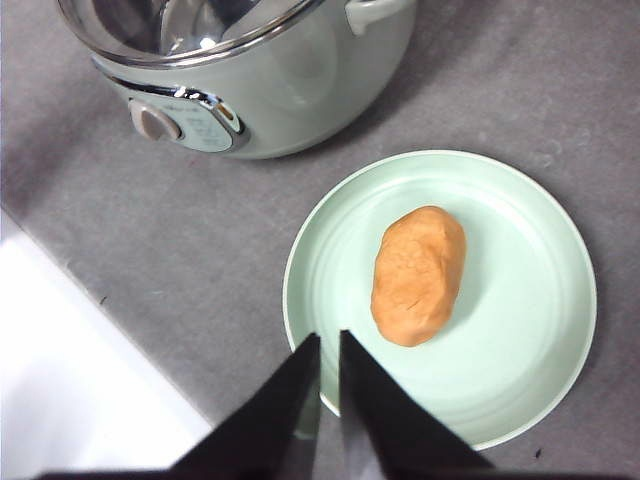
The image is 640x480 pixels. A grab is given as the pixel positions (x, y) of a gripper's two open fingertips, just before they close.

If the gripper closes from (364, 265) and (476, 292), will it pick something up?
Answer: Yes

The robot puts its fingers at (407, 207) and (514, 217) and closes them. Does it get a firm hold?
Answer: No

